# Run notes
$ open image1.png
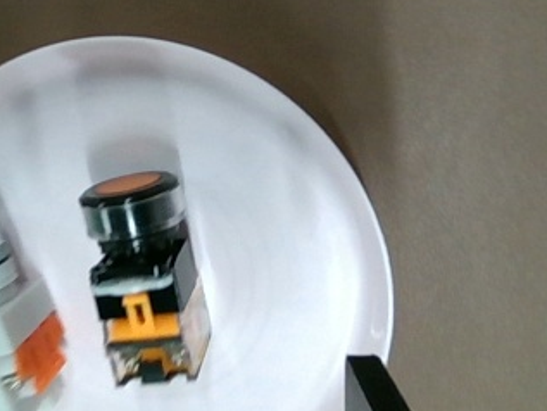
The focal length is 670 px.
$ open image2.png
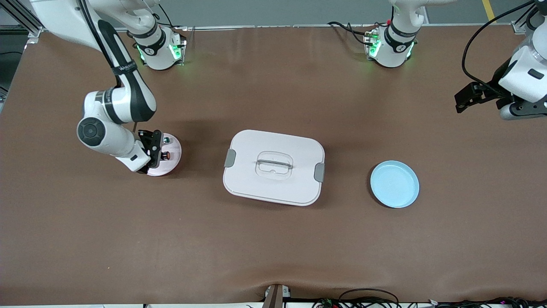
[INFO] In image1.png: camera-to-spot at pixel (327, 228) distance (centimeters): 24
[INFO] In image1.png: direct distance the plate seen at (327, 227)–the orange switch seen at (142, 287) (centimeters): 7
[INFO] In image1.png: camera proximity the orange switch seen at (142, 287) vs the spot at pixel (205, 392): orange switch seen at (142, 287)
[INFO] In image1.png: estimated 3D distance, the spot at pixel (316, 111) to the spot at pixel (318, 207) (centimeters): 3
